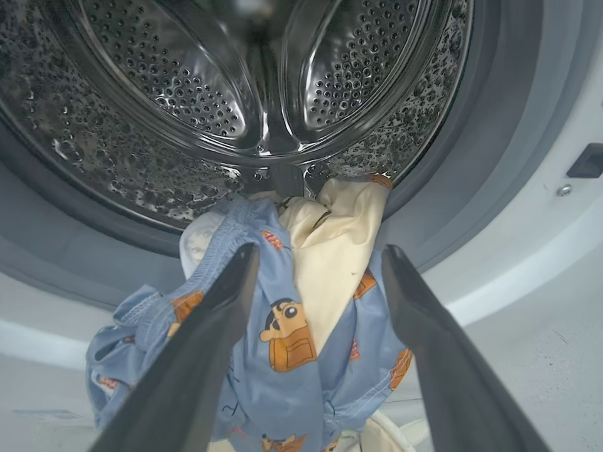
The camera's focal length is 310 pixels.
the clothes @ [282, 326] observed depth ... 8.3 inches
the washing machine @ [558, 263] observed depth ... 8.2 inches
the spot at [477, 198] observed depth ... 7.0 inches
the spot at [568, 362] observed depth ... 21.7 inches
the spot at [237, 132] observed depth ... 23.0 inches
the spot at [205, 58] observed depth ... 19.9 inches
